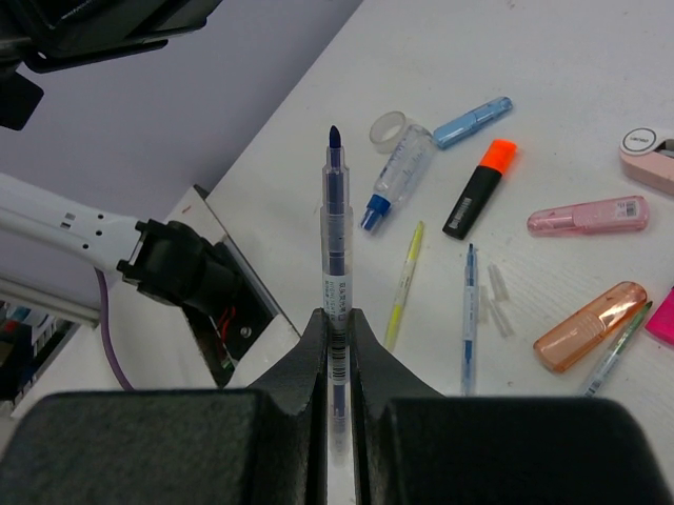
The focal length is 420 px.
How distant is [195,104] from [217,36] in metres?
0.113

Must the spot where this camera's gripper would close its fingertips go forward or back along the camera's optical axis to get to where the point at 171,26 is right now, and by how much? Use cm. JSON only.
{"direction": "back", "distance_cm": 2.9}

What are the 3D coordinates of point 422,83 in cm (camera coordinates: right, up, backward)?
(9.8, 22.2, -52.3)

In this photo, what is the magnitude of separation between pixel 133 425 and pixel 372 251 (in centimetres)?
42.4

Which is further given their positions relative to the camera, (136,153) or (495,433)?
(136,153)

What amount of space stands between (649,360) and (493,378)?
0.104 m

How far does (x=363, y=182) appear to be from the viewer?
0.509 m

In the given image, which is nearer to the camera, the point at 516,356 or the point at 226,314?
the point at 516,356

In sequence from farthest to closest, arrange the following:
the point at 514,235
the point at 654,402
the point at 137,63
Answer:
the point at 137,63
the point at 514,235
the point at 654,402

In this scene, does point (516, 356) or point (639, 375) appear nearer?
point (639, 375)

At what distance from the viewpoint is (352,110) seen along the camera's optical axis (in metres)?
0.585

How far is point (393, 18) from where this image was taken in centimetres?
62.5

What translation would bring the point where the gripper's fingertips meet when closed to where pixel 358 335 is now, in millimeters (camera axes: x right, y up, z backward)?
(5, -3, 33)

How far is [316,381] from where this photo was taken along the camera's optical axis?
0.277ft

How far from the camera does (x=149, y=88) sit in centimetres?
64.0

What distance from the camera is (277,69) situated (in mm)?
727

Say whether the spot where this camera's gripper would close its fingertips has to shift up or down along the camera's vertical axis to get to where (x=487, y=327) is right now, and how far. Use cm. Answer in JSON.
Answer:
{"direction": "down", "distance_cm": 4.0}

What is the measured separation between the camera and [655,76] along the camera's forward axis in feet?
1.155

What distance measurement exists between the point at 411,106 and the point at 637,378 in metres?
0.382

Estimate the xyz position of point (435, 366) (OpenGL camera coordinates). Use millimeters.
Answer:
(78, -93, -358)

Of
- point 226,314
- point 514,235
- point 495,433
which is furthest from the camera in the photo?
point 226,314

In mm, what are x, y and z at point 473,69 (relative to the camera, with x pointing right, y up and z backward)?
(150, 221, -481)

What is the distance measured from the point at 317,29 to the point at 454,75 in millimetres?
345

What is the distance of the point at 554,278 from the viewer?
13.04 inches

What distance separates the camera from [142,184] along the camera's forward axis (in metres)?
0.709

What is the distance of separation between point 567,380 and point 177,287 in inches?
15.40

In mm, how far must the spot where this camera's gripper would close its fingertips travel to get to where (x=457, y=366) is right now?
230
